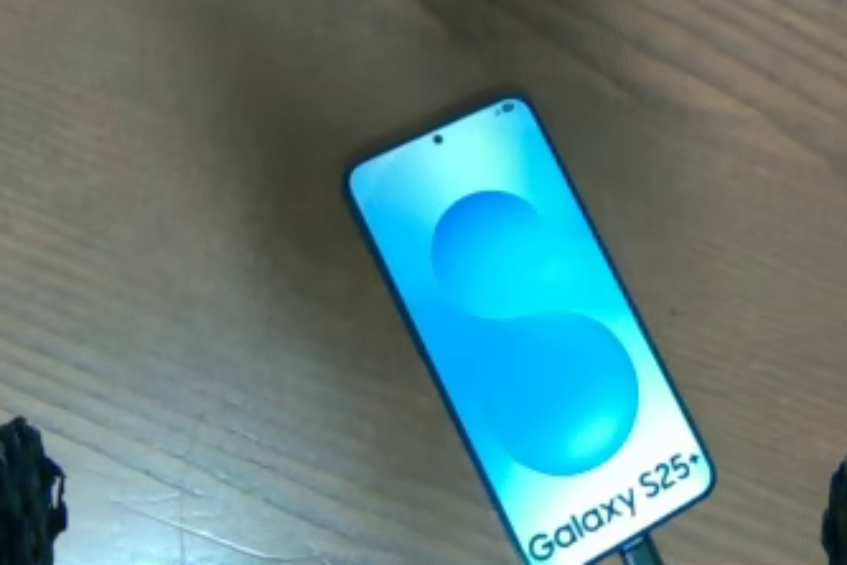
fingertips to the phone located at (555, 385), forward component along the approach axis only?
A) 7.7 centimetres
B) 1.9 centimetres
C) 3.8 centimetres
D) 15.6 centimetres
D)
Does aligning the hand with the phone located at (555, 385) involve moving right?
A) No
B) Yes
B)
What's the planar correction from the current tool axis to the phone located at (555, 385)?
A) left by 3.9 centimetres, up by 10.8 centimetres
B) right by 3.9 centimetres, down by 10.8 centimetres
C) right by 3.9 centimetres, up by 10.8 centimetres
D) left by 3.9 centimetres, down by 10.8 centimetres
B)
